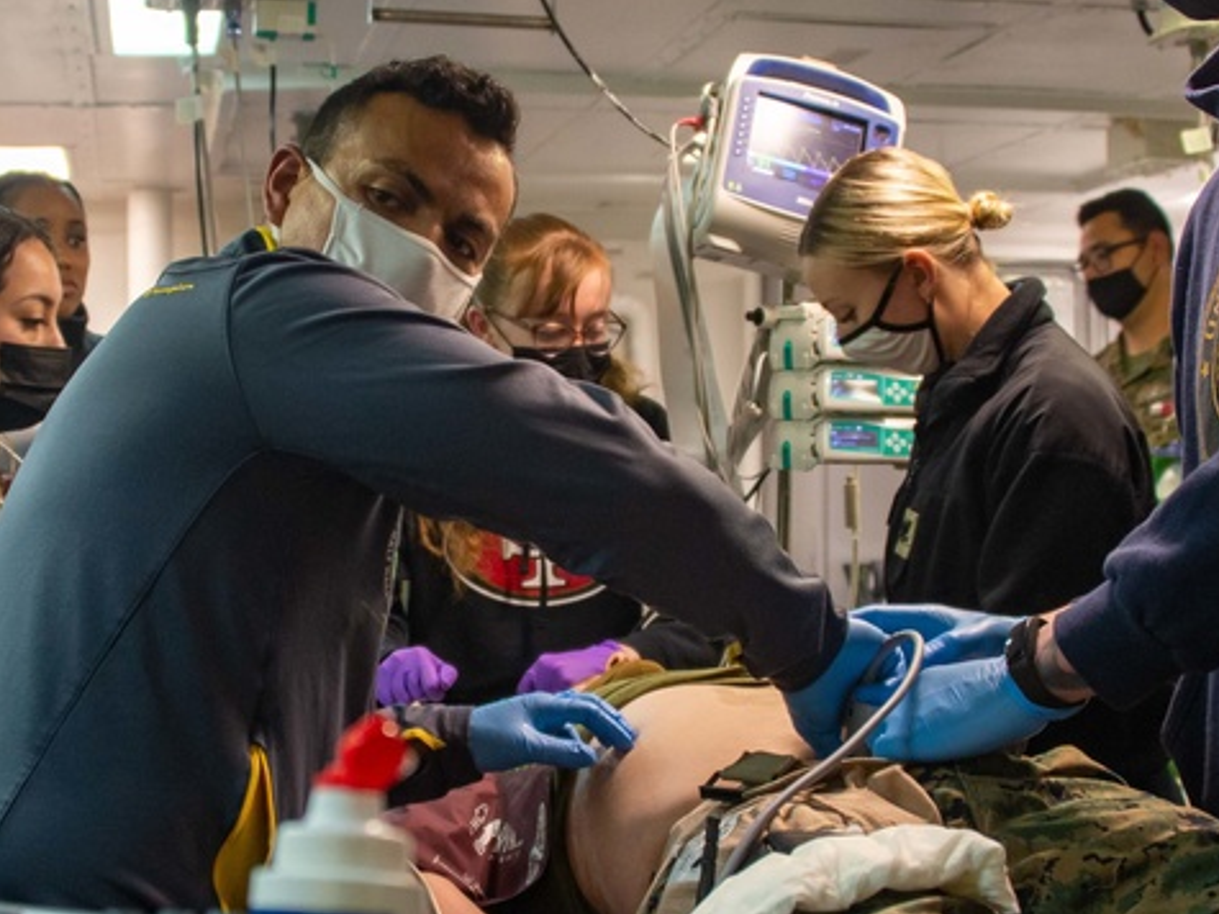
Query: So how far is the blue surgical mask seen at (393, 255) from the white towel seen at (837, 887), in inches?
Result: 22.6
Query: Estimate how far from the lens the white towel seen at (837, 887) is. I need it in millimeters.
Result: 1232
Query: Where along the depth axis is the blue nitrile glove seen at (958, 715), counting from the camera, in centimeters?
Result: 141.6
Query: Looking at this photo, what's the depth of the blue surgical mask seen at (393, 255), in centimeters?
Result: 149.7
